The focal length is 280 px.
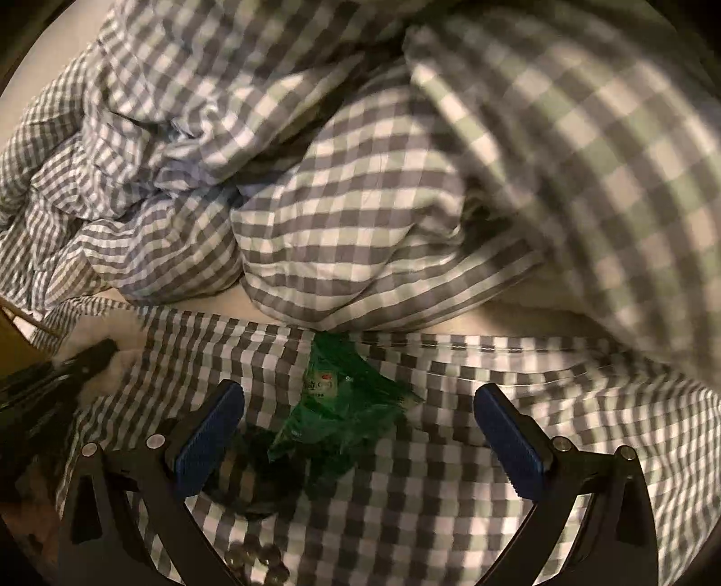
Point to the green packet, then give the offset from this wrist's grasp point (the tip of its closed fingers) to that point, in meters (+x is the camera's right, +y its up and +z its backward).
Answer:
[343,406], offset (-0.010, -0.014, 0.001)

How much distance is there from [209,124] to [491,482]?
251 mm

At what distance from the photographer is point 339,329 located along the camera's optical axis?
171 mm

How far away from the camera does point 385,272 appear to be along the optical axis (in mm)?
151

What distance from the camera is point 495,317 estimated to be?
0.17m

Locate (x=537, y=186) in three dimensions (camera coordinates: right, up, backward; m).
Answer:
(0.059, 0.039, -0.074)

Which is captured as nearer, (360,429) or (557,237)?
(557,237)

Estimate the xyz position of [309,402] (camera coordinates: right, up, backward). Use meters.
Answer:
(-0.026, -0.050, -0.132)

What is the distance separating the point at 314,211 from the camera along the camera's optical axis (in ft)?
0.49

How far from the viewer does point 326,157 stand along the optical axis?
0.14 meters

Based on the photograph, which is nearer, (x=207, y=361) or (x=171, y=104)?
(x=171, y=104)

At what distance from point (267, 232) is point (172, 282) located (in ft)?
0.37

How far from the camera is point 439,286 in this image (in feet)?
0.49

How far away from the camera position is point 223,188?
0.18 metres

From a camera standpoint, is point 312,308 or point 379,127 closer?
point 379,127

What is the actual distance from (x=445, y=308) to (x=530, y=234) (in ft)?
0.25

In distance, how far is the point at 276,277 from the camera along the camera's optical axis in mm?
181

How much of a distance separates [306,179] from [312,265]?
0.05 metres
